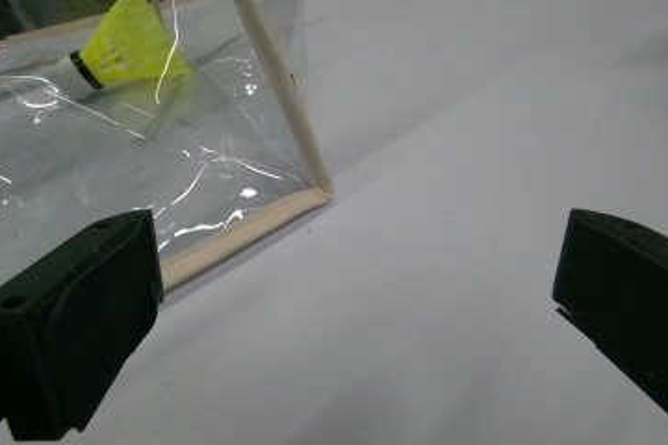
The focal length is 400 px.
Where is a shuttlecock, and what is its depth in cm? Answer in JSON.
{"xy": [128, 52], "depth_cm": 27.0}
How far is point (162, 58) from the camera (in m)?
0.284
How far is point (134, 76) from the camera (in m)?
0.278
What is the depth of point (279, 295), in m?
0.164
